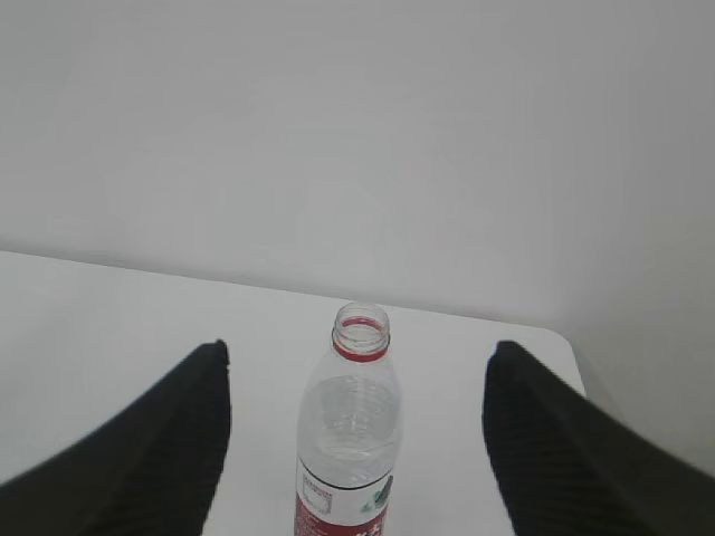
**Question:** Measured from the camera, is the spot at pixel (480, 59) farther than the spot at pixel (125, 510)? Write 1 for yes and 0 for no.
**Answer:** 1

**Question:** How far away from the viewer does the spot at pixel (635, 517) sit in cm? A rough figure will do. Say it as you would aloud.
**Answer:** Seven centimetres.

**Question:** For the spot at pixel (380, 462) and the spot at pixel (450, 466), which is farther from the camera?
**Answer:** The spot at pixel (450, 466).

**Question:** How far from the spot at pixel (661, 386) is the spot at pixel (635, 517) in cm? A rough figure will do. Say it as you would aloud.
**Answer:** Seventy centimetres.

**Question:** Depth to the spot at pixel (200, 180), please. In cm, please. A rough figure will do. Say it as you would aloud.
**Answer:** Sixty centimetres.

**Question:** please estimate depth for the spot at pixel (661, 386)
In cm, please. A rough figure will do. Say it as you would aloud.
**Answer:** Sixty-seven centimetres.

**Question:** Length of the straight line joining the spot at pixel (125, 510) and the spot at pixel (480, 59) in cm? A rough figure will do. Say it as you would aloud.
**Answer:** Forty-seven centimetres.

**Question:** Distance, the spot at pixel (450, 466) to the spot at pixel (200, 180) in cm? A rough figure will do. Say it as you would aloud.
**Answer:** Thirty-eight centimetres.

